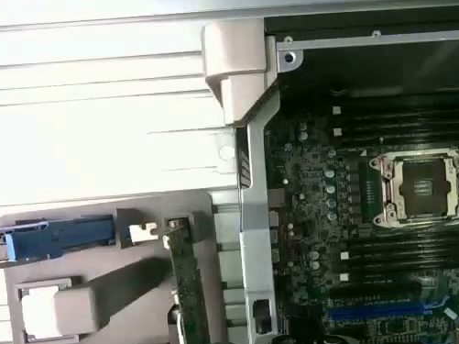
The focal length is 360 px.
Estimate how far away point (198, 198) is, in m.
0.368
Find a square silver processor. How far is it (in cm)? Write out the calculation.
Position in the image: (423, 182)
Edge pixels: (420, 151), (425, 226)
Apparent size = sqrt((425 - 420)^2 + (226 - 151)^2) = 75 px
Real size: about 7.4 cm
Distance = focal length * real size / apparent size = 360 * 7.4 / 75 = 35.5 cm
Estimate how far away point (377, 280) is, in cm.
35.9
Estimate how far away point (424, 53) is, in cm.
24.1
